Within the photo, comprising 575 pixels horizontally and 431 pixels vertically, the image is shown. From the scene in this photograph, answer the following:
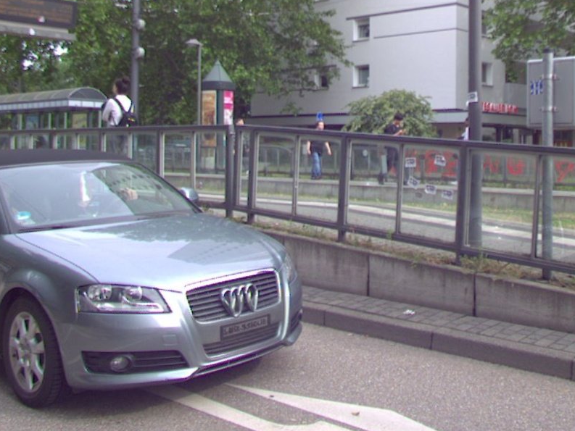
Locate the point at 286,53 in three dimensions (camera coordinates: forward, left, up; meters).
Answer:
(39.18, 0.00, 8.68)

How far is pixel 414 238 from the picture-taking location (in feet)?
18.9

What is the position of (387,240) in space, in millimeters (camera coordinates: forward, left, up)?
(6323, -880, -214)

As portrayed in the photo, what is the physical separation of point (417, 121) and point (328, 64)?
12.5m

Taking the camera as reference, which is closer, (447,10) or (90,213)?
(90,213)

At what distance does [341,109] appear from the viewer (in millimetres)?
43998

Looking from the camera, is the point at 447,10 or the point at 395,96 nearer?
the point at 395,96

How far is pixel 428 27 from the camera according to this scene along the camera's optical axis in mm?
39136

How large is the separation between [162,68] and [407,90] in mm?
17613

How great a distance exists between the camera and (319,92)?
45495mm

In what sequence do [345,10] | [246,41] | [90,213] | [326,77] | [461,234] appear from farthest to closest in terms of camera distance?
[345,10] → [326,77] → [246,41] → [461,234] → [90,213]

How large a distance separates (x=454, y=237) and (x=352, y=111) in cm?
3024

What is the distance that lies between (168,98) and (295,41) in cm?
1835

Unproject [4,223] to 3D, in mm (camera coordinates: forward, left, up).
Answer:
(4603, 1727, -35)

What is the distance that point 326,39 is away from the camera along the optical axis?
129 ft

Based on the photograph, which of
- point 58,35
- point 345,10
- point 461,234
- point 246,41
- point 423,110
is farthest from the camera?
point 345,10

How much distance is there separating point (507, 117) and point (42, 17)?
102ft

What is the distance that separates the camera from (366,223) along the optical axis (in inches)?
284

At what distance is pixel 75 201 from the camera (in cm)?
594

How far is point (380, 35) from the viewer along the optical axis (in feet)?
136

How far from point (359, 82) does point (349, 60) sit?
1450 millimetres

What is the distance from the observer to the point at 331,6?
44029 millimetres

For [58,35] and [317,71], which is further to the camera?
[317,71]
